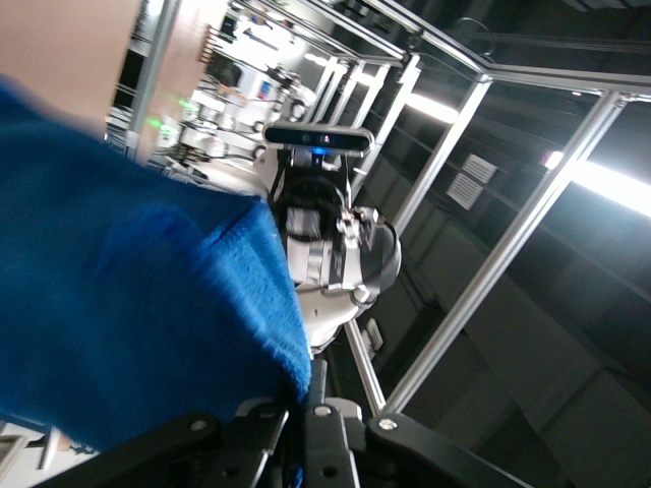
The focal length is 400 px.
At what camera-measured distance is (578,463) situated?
195.9 centimetres

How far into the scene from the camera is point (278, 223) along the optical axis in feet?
1.006

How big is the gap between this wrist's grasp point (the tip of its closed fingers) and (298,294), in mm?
167

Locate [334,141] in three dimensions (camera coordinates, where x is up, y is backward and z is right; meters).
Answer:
(0.080, -0.298, 0.004)

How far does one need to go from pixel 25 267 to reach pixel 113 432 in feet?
0.259

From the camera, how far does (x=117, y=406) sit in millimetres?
164

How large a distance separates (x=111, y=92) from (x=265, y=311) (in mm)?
1377

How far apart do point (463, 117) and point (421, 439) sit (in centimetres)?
150.0

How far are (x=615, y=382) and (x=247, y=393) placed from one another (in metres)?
2.327

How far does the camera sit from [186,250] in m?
0.151

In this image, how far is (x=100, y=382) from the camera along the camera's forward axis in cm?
16.7

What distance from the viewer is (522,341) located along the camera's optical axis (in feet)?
8.082

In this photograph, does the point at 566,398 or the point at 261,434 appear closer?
the point at 261,434

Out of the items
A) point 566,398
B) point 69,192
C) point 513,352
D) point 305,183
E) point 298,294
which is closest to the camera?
point 69,192

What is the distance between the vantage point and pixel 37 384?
0.547 feet

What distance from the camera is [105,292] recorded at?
0.541ft

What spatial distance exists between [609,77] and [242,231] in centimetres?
106.7

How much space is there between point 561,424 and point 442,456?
249.0cm

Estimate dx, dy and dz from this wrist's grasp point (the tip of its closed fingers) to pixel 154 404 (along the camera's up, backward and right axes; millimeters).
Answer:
(-2, 3, -62)

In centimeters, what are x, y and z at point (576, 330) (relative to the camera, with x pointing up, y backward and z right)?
(-48.6, -230.3, 145.8)

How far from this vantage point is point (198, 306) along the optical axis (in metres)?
0.154

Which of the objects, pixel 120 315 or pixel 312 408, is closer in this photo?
pixel 312 408

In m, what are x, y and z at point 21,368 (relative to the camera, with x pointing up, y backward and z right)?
(-0.051, -0.165, -0.129)

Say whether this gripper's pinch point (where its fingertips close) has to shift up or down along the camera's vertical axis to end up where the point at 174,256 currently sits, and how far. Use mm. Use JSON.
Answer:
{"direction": "up", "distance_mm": 59}

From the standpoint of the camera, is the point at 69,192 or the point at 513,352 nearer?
the point at 69,192

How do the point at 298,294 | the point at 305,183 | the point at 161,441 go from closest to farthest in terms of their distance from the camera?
the point at 161,441, the point at 305,183, the point at 298,294

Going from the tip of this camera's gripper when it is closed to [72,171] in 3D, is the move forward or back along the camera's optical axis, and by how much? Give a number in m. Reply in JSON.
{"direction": "forward", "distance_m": 0.024}
